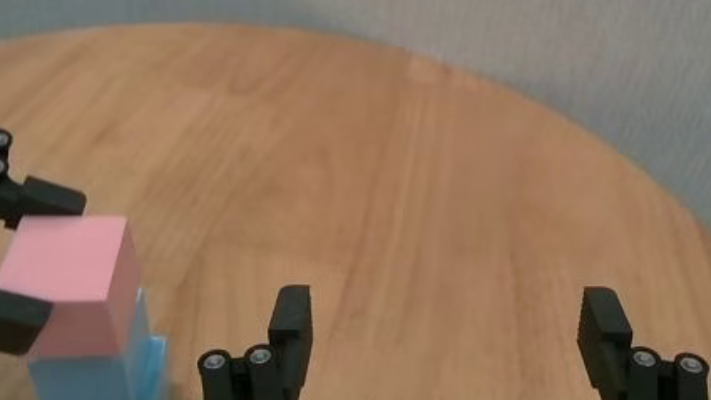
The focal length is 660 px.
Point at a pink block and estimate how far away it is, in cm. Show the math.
Position in the image: (74, 261)
Edge pixels: (67, 218), (67, 355)
Span in the image = 355 - 218 = 137 px
Real span: about 4.0 cm
Distance = focal length * real span / span in the image = 660 * 4.0 / 137 = 19.3 cm
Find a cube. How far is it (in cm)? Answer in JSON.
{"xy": [71, 382], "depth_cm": 21.3}
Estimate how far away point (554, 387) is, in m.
0.290
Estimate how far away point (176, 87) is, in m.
0.448
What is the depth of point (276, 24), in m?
0.571
